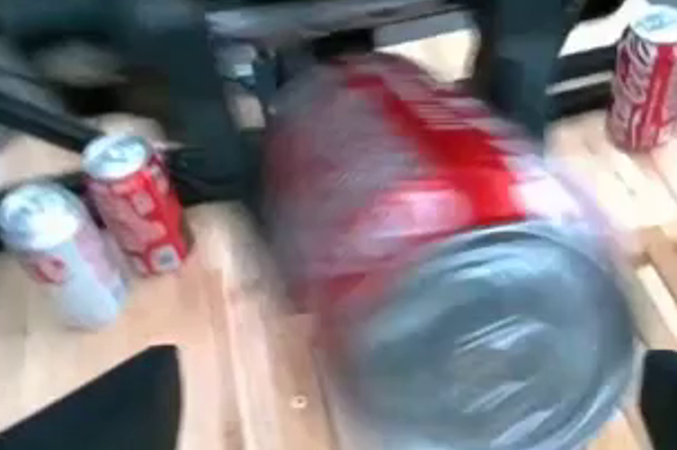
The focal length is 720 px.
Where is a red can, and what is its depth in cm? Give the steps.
Position in the image: (655, 54)
Opposite edges: (643, 150), (663, 6)
Apparent span = sqrt((663 - 643)**2 + (150 - 6)**2) = 145 px
Actual span ~ 13.1 cm
Distance = focal length * actual span / apparent span = 720 * 13.1 / 145 = 65.0 cm
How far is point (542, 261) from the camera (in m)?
0.109
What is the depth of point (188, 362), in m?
0.597
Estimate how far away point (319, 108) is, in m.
0.170
